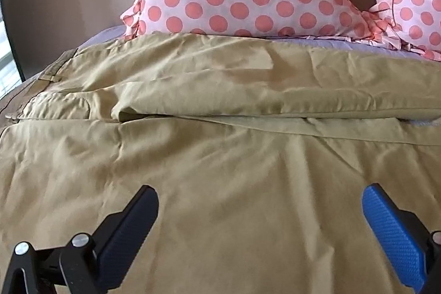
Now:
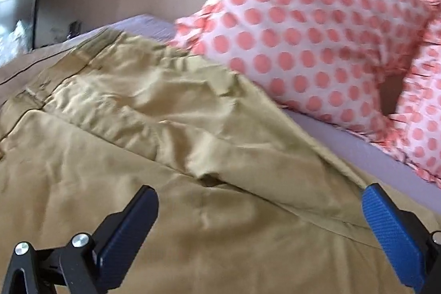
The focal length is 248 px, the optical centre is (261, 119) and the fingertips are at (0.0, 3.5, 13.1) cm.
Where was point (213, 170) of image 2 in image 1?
[124, 106]
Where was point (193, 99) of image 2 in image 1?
[133, 65]
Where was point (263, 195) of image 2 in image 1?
[179, 113]
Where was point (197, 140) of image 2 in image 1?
[122, 91]
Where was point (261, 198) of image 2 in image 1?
[180, 117]
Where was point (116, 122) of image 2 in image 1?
[59, 105]
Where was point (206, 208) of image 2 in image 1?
[123, 141]
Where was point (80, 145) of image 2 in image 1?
[34, 131]
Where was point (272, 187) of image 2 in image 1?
[183, 101]
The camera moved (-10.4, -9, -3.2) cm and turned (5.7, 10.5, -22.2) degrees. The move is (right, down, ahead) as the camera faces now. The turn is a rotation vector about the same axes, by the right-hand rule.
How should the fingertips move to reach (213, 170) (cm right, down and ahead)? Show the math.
Match in image 1: (124, 106)
Lens distortion: too large to triangulate
Depth by eye ≈ 20.8 cm
Right of the camera ≈ -4.2 cm
Down from the camera ≈ 4.4 cm
Offset = (right, down, depth) − fingertips = (-4.2, 4.4, 20.8) − (0.0, 3.5, 13.1) = (-4.2, 0.9, 7.7) cm
If I closed now, would that point be between the fingertips? no
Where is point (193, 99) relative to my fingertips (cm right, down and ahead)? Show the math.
Match in image 1: (133, 65)
Lens distortion: too large to triangulate
Depth by eye ≈ 30.5 cm
Right of the camera ≈ -8.7 cm
Down from the camera ≈ -2.5 cm
Offset = (right, down, depth) − fingertips = (-8.7, -2.5, 30.5) − (0.0, 3.5, 13.1) = (-8.7, -6.0, 17.4) cm
If I closed now, would that point be between the fingertips? no
